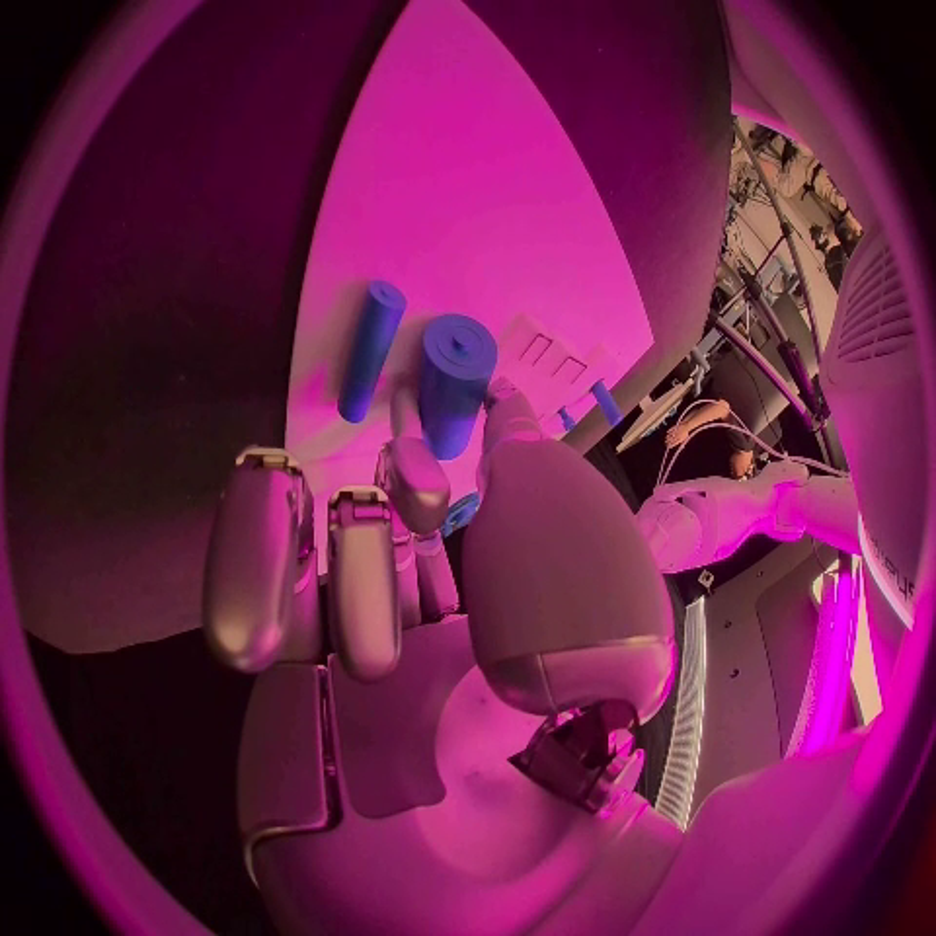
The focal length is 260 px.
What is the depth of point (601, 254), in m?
0.125
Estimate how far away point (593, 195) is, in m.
0.092
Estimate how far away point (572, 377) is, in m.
0.184
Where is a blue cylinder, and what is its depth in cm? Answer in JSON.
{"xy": [385, 303], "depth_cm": 7.7}
